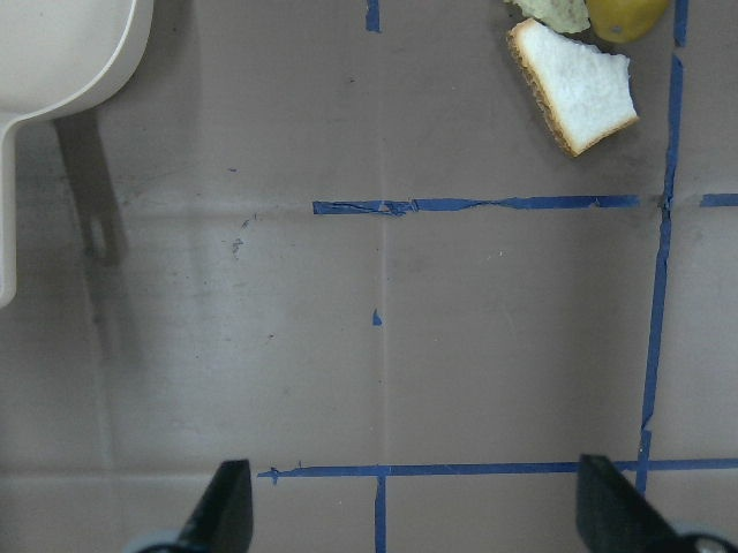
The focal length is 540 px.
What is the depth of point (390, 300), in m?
0.46
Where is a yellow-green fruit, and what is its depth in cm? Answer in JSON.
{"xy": [618, 20], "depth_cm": 36.9}
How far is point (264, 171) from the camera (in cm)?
43.7
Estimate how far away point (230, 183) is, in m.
0.44
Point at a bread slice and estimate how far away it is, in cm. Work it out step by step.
Pixel: (578, 81)
Opposite edges: (535, 95), (618, 54)
Size in pixels = √((618 - 535)² + (95 - 54)²) = 93 px
Real size ≈ 6.7 cm
Depth = focal length × real size / size in pixels = 540 × 6.7 / 93 = 38.9 cm
